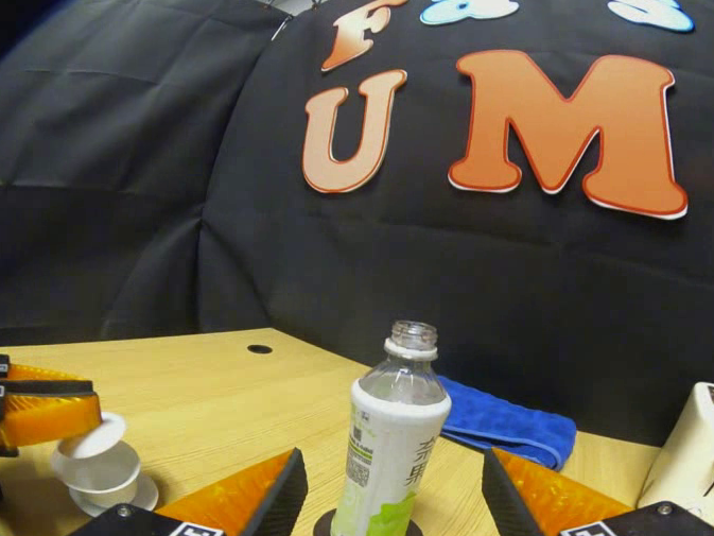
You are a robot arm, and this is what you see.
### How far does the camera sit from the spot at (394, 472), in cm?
~15.4 centimetres

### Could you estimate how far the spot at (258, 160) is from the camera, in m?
~0.820 metres

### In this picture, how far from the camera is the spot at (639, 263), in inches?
~12.7 inches

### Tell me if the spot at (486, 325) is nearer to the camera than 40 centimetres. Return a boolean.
False

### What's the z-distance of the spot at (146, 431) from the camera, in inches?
~11.3 inches

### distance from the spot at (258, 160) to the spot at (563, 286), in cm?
~76.7 centimetres

